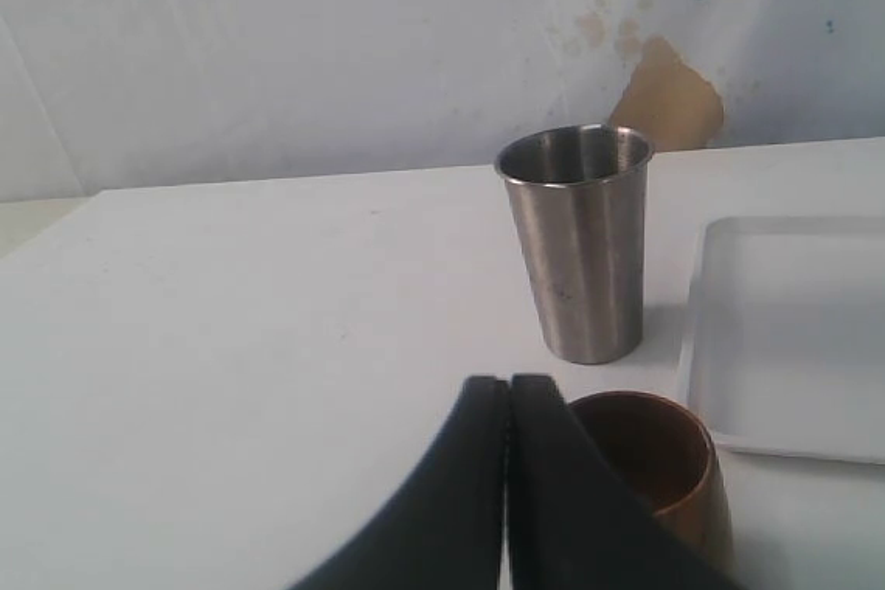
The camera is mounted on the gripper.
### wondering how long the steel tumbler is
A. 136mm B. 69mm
A. 136mm

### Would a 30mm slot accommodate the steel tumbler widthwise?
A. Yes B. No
B. No

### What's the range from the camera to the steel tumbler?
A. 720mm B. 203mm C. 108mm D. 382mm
D. 382mm

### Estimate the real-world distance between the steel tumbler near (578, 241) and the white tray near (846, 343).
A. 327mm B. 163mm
B. 163mm

